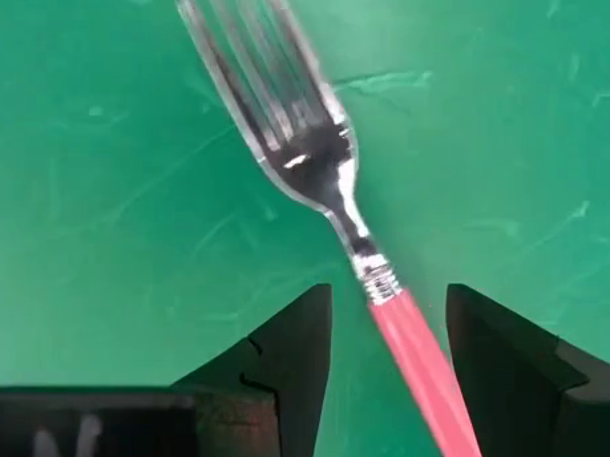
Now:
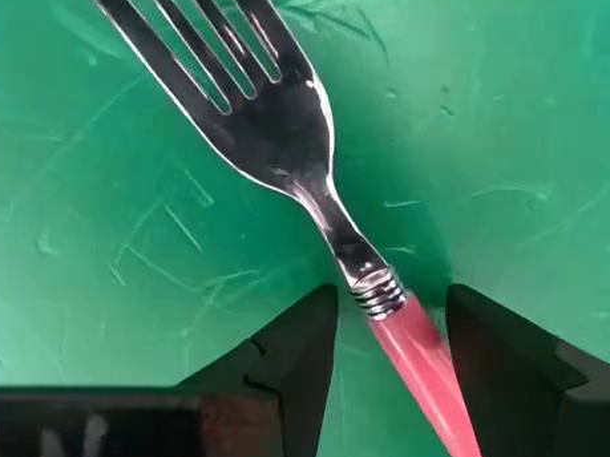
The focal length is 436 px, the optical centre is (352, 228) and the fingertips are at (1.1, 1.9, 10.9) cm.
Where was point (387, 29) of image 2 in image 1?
[414, 107]
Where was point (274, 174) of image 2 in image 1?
[309, 193]
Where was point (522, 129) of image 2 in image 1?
[499, 183]
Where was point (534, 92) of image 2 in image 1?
[508, 157]
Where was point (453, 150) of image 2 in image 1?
[449, 195]
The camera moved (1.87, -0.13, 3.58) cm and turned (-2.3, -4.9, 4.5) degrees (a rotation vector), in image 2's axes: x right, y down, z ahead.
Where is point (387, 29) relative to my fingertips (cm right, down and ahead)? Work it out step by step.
Same point in image 1: (414, 107)
Lens distortion: small
Corrected for the turn = (414, 107) rotated by (2.3, 4.9, -4.5) degrees = (443, 80)
Parallax in x = 443 - 387 = 56 px
Pixels from centre = 443 - 352 = 91 px
Depth = (focal length · move right - pixels from centre · move ahead) / parallax = (436 · 1.87 - 91 · 3.58) / 56 = (815.32 - 325.78) / 56 = 489.54 / 56 = 8.7 cm
Right of the camera = (x - centre x) · depth / focal length = (387 - 352) · 8.7 / 436 = 0.7 cm
Down from the camera = (y - centre y) · depth / focal length = (29 - 228) · 8.7 / 436 = -4.0 cm
From the fingertips = (right, down, depth) - fingertips = (0.7, -4.0, 8.7) - (1.1, 1.9, 10.9) = (-0.4, -5.9, -2.2) cm
Between the fingers? no
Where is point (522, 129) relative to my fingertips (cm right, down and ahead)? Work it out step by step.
Same point in image 1: (499, 183)
Lens distortion: small
Corrected for the turn = (499, 183) rotated by (2.3, 4.9, -4.5) degrees = (538, 150)
Parallax in y = 150 - 129 = 21 px
Pixels from centre = 150 - 228 = -78 px
Depth = (focal length · move down - pixels from centre · move ahead) / parallax = (436 · (-0.13) - (-78) · 3.58) / 21 = (-56.68 - (-279.24)) / 21 = 222.56 / 21 = 10.6 cm
Right of the camera = (x - centre x) · depth / focal length = (522 - 352) · 10.6 / 436 = 4.1 cm
Down from the camera = (y - centre y) · depth / focal length = (129 - 228) · 10.6 / 436 = -2.4 cm
From the fingertips = (right, down, depth) - fingertips = (4.1, -2.4, 10.6) - (1.1, 1.9, 10.9) = (3.0, -4.3, -0.3) cm
Between the fingers? no
